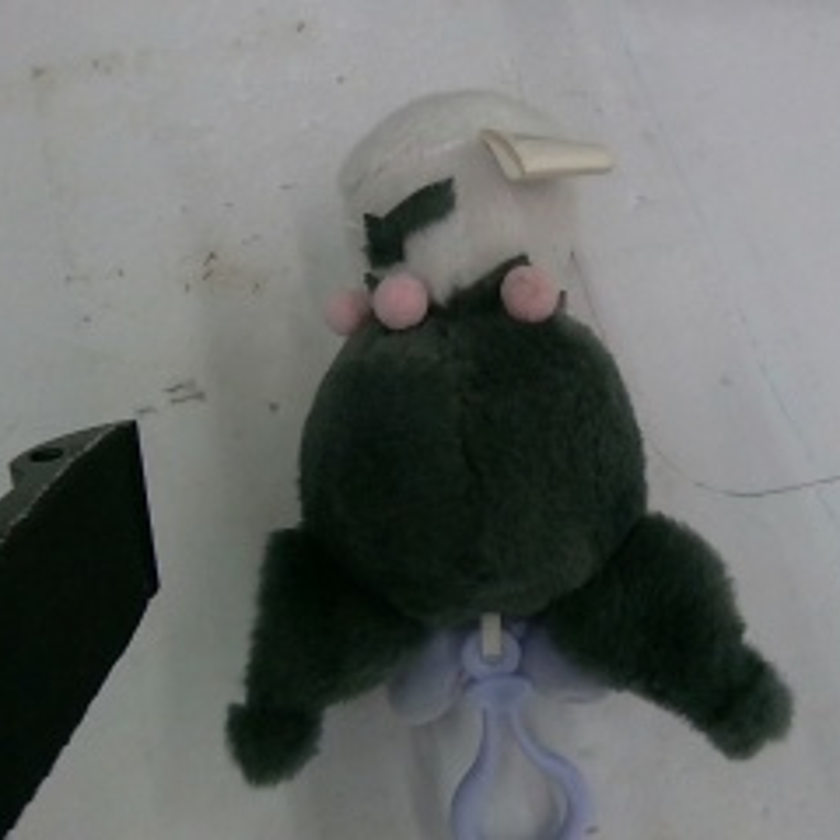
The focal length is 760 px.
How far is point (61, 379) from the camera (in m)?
0.174
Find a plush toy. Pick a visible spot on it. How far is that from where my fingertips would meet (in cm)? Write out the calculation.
Where the fingertips would meet: at (484, 463), depth ≈ 11.2 cm
Plush toy: at (477, 519), depth ≈ 12.1 cm
Forward = object depth - fingertip depth = 12.1 - 11.2 = 0.9 cm
Right of the fingertips ≈ 0.0 cm
Down from the fingertips ≈ 0.9 cm
Total distance = sqrt(forward^2 + right^2 + down^2) = sqrt(0.9^2 + 0.0^2 + 0.9^2) = 1.3 cm
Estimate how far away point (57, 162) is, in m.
0.191
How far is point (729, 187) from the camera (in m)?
0.202
